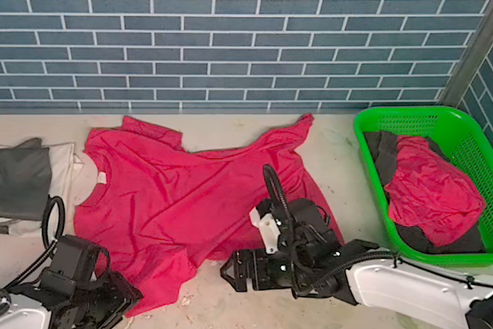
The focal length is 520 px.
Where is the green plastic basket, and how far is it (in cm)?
(428, 170), 101.9 cm
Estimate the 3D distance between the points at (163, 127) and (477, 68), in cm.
71.3
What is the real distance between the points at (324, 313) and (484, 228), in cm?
38.1
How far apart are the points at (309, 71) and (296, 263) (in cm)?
59.9
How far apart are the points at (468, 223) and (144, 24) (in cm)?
74.4
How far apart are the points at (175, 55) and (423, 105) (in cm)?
61.0
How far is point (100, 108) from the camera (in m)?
1.274
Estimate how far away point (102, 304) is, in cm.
79.6
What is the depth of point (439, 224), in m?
0.965
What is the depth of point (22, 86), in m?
1.213
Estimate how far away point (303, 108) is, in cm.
126.6
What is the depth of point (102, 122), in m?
1.231
